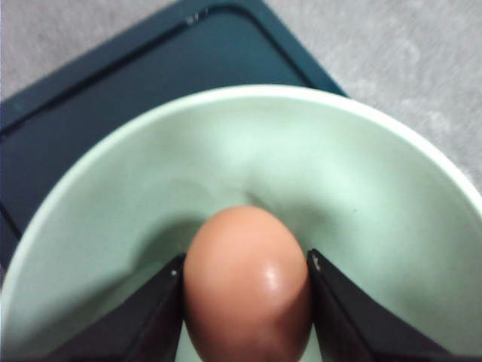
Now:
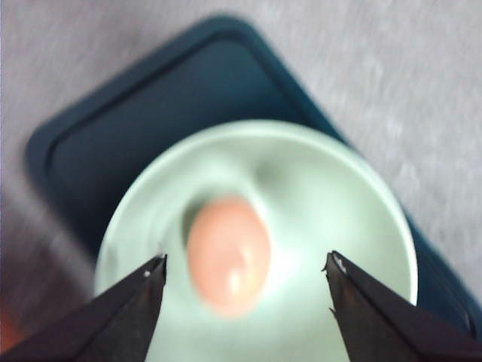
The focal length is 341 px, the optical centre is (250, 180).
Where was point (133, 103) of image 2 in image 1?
[105, 88]
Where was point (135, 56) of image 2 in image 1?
[112, 33]
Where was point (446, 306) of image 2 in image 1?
out of view
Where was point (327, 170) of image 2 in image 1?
[369, 159]
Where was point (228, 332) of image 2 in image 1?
out of view
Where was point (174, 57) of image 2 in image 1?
[159, 33]
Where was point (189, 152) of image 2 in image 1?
[166, 128]
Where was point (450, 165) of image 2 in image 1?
out of view
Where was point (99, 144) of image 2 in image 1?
[57, 138]
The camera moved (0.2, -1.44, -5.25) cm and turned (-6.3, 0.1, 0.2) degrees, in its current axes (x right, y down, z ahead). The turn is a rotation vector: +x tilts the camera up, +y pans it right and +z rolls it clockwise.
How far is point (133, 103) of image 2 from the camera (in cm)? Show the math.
Same point in image 1: (105, 88)
Lens distortion: small
With the camera's turn undone = (105, 88) rotated by (6.3, -0.1, -0.2) degrees = (99, 47)
Parallax in y = 47 - 103 = -56 px
Pixels from centre = 47 - 180 = -133 px
Depth = (focal length * move down - pixels from centre * move ahead) / parallax = (341 * (-1.44) - (-133) * (-5.25)) / (-56) = (-491.04 - 698.25) / (-56) = -1189.29 / (-56) = 21.2 cm
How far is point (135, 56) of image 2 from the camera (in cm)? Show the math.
Same point in image 1: (112, 33)
Lens distortion: small
With the camera's turn undone = (112, 33) rotated by (6.3, -0.1, -0.2) degrees = (103, -13)
Parallax in y = -13 - 56 = -69 px
Pixels from centre = -13 - 180 = -193 px
Depth = (focal length * move down - pixels from centre * move ahead) / parallax = (341 * (-1.44) - (-193) * (-5.25)) / (-69) = (-491.04 - 1013.25) / (-69) = -1504.29 / (-69) = 21.8 cm
